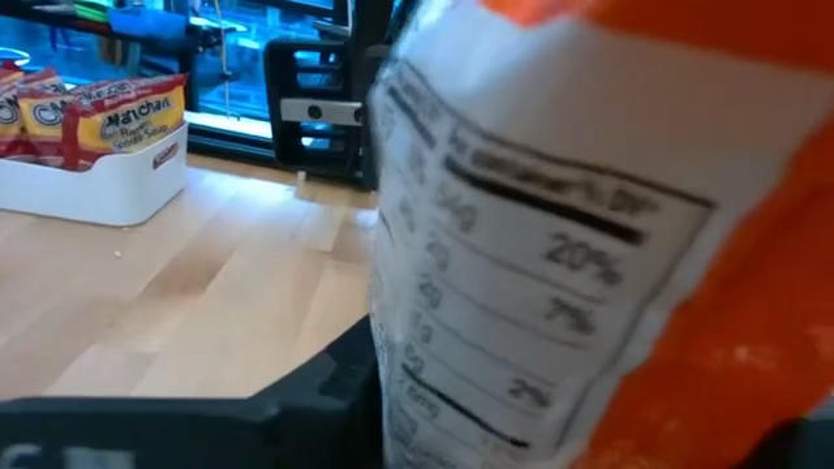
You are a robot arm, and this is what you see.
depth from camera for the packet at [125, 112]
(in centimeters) About 39.9 cm.
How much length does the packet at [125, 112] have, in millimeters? About 117 mm.
